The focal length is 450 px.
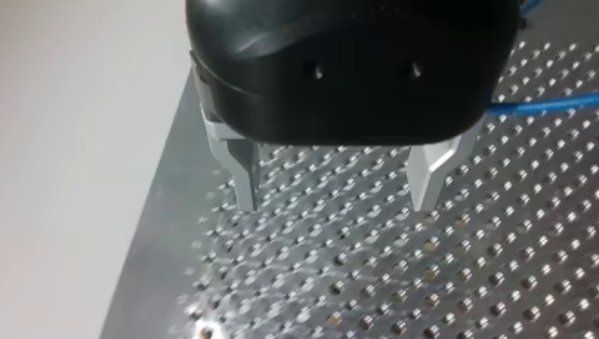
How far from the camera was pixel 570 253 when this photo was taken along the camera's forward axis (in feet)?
0.943

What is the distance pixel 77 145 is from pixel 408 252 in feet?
0.909

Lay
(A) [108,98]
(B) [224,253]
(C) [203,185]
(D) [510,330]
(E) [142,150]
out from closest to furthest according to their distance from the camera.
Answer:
(D) [510,330] < (B) [224,253] < (C) [203,185] < (E) [142,150] < (A) [108,98]

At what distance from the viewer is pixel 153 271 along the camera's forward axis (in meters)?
0.308

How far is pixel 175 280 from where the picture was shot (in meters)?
0.303

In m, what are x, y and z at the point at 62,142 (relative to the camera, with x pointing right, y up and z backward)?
(-0.196, 0.022, -0.376)

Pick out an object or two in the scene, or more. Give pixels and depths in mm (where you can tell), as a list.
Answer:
- silvery perforated metal table (426, 290): 284 mm
- thin blue cable (552, 105)

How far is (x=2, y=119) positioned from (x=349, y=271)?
12.98 inches

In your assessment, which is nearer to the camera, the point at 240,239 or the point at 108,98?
the point at 240,239

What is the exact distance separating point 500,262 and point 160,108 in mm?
288

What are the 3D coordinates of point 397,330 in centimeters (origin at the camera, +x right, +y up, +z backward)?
(6.0, -9.9, -27.3)

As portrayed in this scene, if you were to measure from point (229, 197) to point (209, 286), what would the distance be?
0.067 meters

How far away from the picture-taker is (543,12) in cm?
40.0

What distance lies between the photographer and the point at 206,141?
36.2cm

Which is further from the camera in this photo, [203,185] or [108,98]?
[108,98]

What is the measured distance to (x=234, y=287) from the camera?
0.975 feet

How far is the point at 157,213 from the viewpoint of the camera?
0.331 metres

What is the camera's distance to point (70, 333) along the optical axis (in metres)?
0.293
